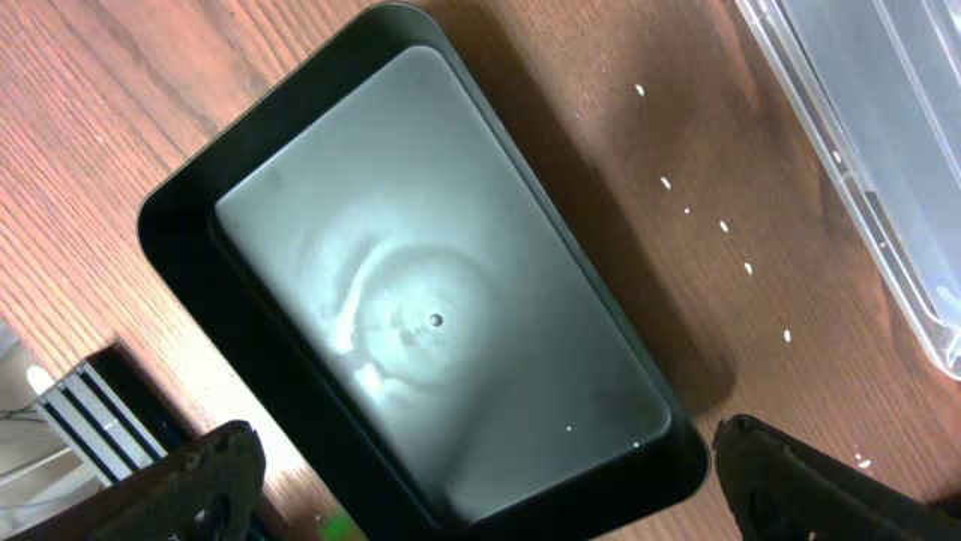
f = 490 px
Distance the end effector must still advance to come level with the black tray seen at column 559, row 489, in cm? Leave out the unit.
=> 13.2
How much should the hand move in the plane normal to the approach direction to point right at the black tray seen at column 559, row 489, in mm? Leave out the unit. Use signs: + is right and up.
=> [+45, -171]
